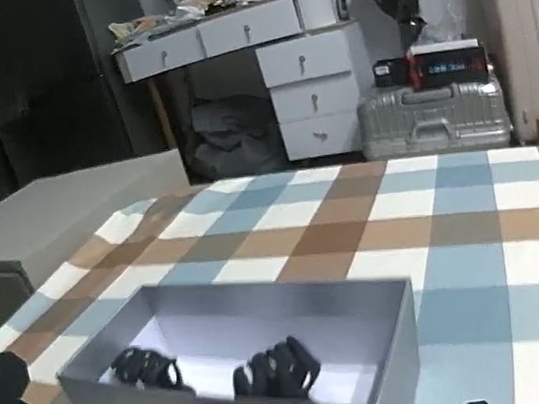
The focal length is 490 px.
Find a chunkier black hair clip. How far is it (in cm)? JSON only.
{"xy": [284, 370], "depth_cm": 24.9}
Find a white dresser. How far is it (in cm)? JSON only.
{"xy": [315, 65], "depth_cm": 166.7}
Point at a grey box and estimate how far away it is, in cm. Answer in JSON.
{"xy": [360, 324], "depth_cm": 27.7}
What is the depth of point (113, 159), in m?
2.18
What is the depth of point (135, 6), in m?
2.16
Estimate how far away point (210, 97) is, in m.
2.30
